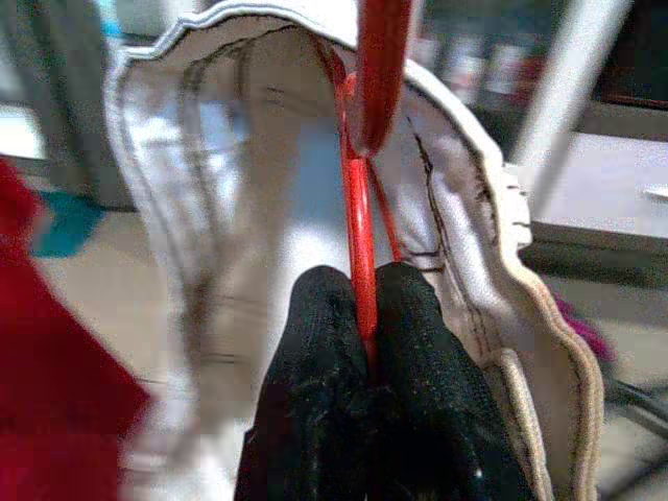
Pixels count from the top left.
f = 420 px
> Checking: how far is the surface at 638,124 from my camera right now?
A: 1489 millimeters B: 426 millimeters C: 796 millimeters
C: 796 millimeters
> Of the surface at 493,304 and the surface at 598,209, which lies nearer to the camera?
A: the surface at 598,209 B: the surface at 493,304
B: the surface at 493,304
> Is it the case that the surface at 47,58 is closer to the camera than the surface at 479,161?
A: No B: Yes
A: No
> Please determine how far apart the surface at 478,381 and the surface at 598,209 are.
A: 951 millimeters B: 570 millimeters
A: 951 millimeters
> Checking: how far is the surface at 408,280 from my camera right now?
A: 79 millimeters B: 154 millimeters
A: 79 millimeters
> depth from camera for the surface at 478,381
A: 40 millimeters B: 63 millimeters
B: 63 millimeters
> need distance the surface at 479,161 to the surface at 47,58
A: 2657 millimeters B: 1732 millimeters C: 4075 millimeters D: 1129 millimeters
D: 1129 millimeters
